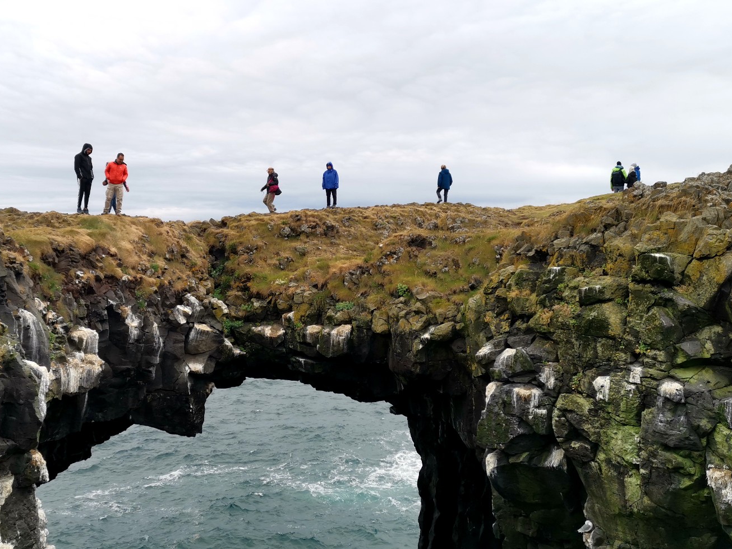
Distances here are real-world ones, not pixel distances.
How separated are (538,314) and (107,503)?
43.5 meters

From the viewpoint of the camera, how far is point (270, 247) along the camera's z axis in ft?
128

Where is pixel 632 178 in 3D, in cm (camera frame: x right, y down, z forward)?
(1483, -542, 3786)

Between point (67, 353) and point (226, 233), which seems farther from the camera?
point (226, 233)

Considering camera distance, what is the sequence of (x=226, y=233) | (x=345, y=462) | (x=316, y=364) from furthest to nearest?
(x=345, y=462) → (x=226, y=233) → (x=316, y=364)

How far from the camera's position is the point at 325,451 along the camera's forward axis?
216ft

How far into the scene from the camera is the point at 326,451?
65615 millimetres

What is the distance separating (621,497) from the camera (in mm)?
20338

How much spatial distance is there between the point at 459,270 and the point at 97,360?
17.6 m

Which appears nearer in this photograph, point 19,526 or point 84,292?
point 19,526

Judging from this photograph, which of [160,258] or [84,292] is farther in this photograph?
[160,258]

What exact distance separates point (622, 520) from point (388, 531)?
2866 centimetres

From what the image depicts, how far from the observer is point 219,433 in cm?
7393

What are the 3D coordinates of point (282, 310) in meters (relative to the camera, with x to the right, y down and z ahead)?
(-4.36, 1.90, 33.26)

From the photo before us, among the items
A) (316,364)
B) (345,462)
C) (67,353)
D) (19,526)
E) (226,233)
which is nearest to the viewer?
(19,526)

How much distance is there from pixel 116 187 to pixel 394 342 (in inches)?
721

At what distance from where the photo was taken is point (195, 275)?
35.8 m

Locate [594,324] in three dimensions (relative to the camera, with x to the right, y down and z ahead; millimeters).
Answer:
(7325, 1619, 21718)

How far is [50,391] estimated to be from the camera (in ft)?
73.1

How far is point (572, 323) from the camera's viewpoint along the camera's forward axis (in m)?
22.3

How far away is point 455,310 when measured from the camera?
2928 cm

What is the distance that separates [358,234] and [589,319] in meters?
22.3

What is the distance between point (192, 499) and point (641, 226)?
43.8m
